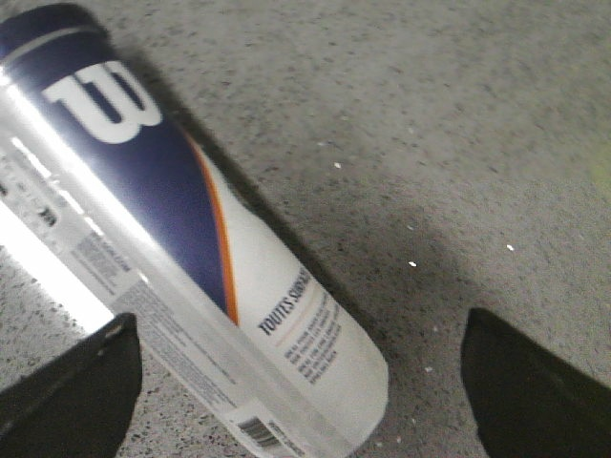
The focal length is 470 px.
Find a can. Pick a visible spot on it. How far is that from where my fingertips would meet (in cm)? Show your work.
Where the fingertips would meet: at (311, 345), depth ≈ 11.7 cm
Can: at (119, 193), depth ≈ 17.0 cm
Forward = object depth − fingertip depth = 17.0 − 11.7 = 5.3 cm
Right of the fingertips ≈ -6.9 cm
Down from the fingertips ≈ -4.1 cm
Distance = √(forward² + right² + down²) = √(5.3² + (-6.9)² + (-4.1)²) = 9.6 cm
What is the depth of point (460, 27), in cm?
28.6
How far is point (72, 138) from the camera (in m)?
0.167
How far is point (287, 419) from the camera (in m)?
0.187
